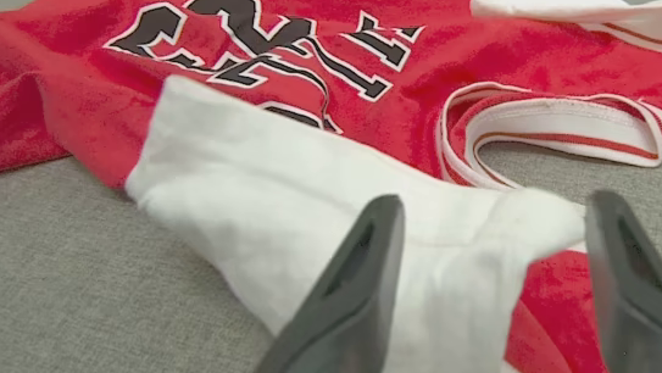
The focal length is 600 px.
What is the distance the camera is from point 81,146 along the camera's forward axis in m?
0.267

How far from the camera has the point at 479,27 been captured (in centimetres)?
28.2

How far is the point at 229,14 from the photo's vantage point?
0.325m

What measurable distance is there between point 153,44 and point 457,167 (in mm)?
174

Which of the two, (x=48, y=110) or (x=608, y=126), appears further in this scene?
(x=48, y=110)

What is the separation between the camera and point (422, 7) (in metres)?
0.331

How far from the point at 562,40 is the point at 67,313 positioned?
23.1 cm

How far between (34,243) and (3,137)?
57 mm

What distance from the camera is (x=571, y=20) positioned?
27.6 cm

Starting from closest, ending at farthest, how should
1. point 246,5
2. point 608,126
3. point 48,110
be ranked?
point 608,126 < point 48,110 < point 246,5

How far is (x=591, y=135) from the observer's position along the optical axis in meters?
0.224

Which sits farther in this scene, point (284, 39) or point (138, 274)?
point (284, 39)

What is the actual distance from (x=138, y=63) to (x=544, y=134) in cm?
18.0

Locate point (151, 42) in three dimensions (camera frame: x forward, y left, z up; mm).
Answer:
(317, 84, 71)

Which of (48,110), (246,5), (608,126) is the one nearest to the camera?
(608,126)

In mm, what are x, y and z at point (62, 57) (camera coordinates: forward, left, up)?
(300, 116, 58)

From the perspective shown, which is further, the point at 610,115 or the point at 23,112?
the point at 23,112

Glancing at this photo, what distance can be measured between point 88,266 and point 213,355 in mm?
66

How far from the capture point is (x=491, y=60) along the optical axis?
271 millimetres

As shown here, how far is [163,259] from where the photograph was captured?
23.6 centimetres

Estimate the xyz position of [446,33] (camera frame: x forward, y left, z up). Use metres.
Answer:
(0.285, -0.054, 0.075)

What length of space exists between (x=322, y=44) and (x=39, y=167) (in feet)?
0.428

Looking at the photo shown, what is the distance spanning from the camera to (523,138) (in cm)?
23.5
